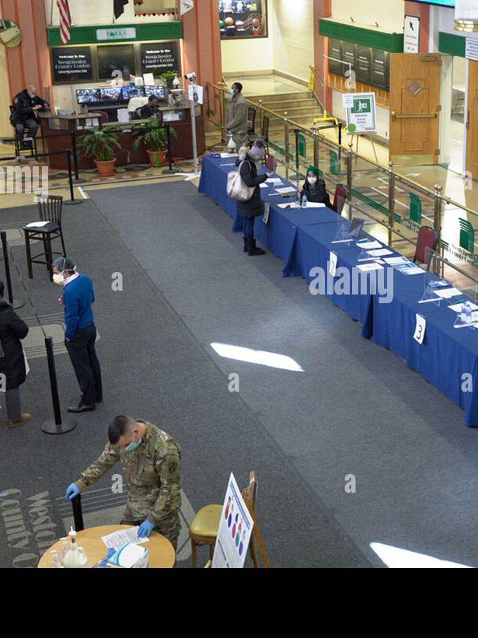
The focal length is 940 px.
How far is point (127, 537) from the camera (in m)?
6.07
